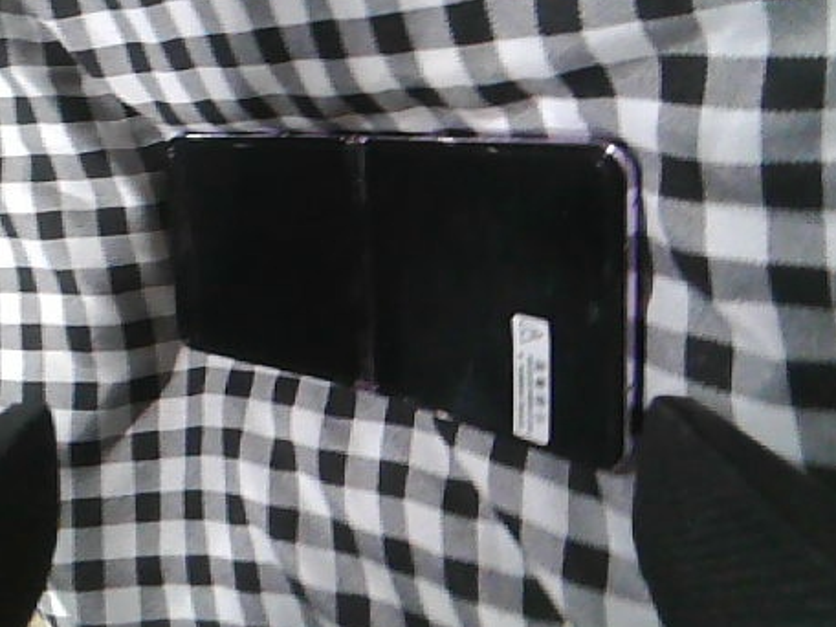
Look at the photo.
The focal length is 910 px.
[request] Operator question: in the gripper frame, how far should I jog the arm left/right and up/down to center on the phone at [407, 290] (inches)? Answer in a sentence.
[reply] It's 0.6 in right and 1.2 in down in the gripper's frame.
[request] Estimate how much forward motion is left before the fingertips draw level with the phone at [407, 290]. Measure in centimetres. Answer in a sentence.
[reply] The gripper's remaining advance to be level with the phone at [407, 290] is 12.8 cm.
